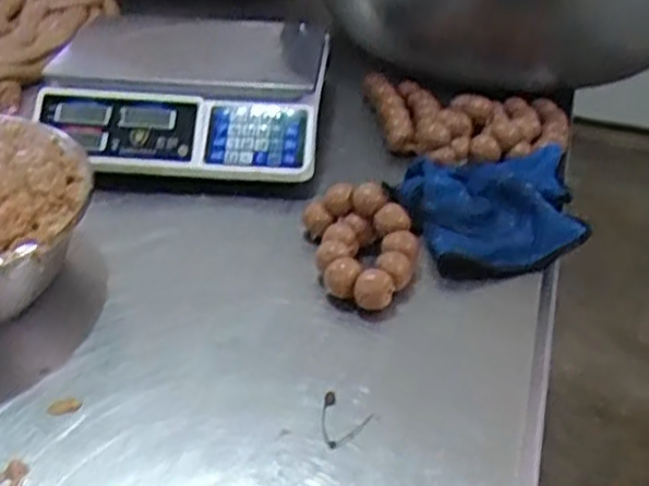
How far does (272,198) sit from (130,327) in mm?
219

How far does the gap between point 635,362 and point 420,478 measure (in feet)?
4.324

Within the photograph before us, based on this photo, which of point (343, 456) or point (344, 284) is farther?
point (344, 284)

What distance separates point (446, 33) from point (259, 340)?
47.3 centimetres

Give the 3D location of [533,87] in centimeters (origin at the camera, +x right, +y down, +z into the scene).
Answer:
(30.9, -23.0, 109.7)

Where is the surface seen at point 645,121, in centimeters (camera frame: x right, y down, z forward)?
(96.8, -36.7, 222.7)

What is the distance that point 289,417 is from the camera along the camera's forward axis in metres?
0.609

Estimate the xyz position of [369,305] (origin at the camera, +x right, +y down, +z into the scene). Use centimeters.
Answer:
(4.2, 5.9, 70.7)

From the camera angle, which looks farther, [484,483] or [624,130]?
[624,130]

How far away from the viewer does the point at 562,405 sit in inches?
63.18

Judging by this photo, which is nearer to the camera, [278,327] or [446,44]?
[278,327]

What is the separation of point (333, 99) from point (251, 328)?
1.228 feet

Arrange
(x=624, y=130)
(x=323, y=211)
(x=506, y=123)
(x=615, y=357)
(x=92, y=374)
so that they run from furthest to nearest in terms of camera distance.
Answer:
(x=624, y=130), (x=615, y=357), (x=506, y=123), (x=323, y=211), (x=92, y=374)

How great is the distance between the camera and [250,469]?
1.874ft

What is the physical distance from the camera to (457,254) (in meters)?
0.746

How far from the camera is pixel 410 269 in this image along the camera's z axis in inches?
28.28

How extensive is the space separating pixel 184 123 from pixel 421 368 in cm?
38.3

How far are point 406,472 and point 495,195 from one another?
34.7 centimetres

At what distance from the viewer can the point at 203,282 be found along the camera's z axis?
29.99 inches

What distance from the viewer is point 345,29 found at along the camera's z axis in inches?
44.06

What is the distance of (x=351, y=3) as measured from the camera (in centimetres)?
103.4

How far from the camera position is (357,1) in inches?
39.91

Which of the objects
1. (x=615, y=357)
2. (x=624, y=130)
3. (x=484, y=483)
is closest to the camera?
(x=484, y=483)
